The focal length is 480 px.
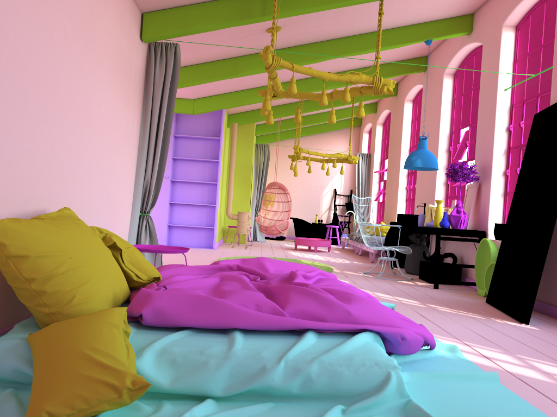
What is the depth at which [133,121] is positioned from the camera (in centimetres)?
520

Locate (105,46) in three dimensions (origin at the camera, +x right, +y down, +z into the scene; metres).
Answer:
(-1.49, -1.45, 4.17)

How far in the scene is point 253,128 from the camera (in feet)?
40.3

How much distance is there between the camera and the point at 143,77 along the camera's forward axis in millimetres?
5504

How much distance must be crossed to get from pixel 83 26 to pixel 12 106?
125cm

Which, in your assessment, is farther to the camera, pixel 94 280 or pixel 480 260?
pixel 480 260

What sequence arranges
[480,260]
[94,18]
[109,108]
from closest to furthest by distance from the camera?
[94,18] < [109,108] < [480,260]

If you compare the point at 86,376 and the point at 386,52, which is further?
the point at 386,52

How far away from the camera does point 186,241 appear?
10305 millimetres

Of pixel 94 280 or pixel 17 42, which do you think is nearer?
pixel 94 280

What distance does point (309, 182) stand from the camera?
15.6m

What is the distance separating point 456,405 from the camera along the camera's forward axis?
7.71 feet

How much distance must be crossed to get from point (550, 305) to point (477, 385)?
2.86 meters

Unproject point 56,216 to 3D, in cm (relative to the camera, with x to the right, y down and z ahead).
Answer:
(-127, 2, 277)

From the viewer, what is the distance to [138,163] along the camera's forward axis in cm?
544

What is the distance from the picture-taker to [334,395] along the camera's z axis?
7.36 feet

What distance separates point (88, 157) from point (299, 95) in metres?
3.14

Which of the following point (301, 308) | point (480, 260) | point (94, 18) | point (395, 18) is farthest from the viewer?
point (395, 18)

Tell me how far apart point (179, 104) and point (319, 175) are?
284 inches

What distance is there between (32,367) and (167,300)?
0.68 metres

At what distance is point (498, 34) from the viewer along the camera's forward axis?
654 centimetres

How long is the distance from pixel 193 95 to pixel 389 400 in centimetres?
773

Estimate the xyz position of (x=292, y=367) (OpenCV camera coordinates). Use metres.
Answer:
(0.07, 0.72, 2.26)
